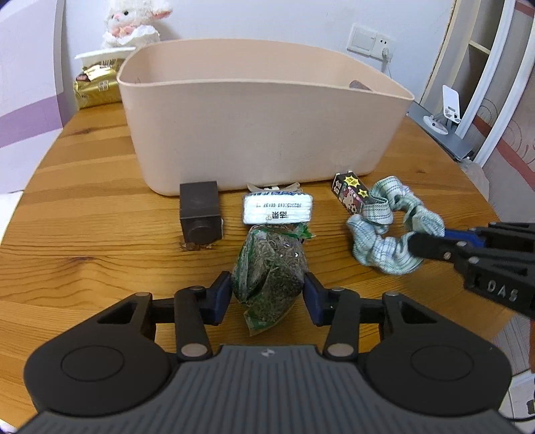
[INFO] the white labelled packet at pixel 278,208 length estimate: 4.5 cm
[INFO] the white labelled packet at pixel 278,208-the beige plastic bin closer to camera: the white labelled packet
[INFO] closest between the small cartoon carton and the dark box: the dark box
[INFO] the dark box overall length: 5.3 cm
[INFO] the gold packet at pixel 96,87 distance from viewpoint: 32.3 cm
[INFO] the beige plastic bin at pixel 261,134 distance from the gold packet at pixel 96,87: 37.0 cm
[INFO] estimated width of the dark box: 3.2 cm
